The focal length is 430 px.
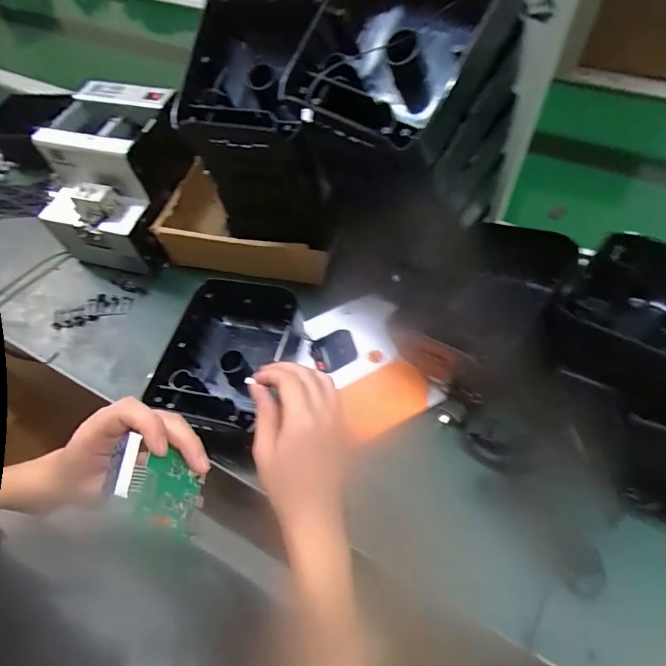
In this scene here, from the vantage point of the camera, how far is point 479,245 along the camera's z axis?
1.446 ft

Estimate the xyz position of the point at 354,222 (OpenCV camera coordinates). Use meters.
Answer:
(0.024, -0.120, 0.464)

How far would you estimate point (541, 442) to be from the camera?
1.212 feet

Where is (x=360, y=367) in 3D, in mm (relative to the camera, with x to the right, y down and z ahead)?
(29, 37, 460)

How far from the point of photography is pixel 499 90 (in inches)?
13.48

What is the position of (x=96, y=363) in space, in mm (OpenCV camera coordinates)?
(-276, 35, 502)

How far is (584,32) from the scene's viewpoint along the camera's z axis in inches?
29.76

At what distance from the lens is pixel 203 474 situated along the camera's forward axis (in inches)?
11.66

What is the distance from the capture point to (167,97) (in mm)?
509

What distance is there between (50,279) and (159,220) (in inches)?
7.05

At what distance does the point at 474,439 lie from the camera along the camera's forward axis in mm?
392

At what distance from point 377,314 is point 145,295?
0.960 ft

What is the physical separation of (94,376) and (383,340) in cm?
33.1

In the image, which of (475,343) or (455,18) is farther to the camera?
(475,343)

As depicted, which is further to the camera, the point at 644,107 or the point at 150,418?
the point at 644,107

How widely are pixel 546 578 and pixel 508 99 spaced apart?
0.398 metres

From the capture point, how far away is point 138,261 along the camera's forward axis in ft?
1.759

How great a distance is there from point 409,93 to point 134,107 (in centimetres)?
34.3

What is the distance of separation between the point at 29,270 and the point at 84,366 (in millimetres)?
196

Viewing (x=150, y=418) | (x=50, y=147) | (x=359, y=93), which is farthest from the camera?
(x=50, y=147)

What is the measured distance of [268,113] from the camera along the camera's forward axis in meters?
0.372

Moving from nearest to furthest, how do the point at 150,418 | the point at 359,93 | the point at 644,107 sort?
the point at 150,418, the point at 359,93, the point at 644,107

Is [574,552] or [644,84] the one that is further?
[644,84]
